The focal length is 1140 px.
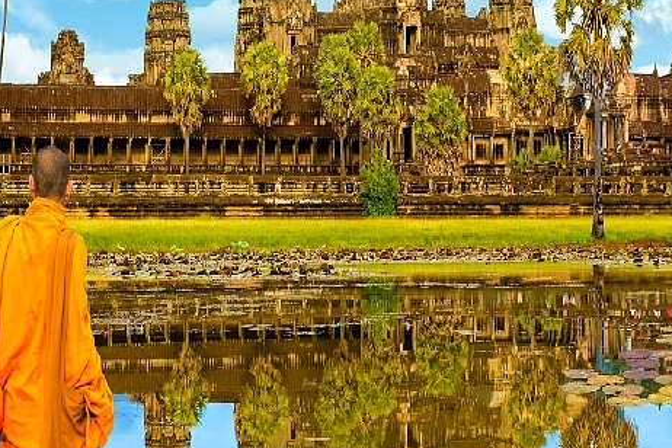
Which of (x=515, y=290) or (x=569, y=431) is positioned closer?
(x=569, y=431)

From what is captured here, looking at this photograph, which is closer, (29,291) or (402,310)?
(29,291)

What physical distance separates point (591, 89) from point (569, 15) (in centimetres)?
277

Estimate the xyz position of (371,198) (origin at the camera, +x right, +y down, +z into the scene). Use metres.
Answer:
(1.40, -1.00, 44.81)

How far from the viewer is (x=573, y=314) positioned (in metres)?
17.5

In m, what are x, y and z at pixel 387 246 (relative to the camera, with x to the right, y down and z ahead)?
(1.51, 0.66, 33.34)

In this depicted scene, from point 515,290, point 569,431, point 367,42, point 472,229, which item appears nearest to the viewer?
point 569,431

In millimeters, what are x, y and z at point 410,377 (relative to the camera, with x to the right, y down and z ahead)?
(802, 1640, 12224)

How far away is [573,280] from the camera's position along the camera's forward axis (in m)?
23.4

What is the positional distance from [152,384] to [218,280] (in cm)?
1185

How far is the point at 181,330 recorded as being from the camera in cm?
1595

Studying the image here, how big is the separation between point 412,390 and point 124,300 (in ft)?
31.0

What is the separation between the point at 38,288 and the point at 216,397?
19.7 ft

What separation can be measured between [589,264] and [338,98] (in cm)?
4576

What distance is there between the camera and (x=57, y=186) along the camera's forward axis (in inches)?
236

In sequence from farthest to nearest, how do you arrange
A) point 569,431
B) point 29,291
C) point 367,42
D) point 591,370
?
1. point 367,42
2. point 591,370
3. point 569,431
4. point 29,291

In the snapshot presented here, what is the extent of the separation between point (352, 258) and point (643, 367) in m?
17.6

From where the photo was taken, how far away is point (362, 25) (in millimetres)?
78381

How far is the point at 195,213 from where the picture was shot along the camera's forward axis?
44838 mm

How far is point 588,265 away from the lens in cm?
2730

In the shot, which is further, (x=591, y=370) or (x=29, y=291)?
(x=591, y=370)

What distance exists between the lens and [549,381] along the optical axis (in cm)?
1190

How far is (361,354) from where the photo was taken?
45.2ft
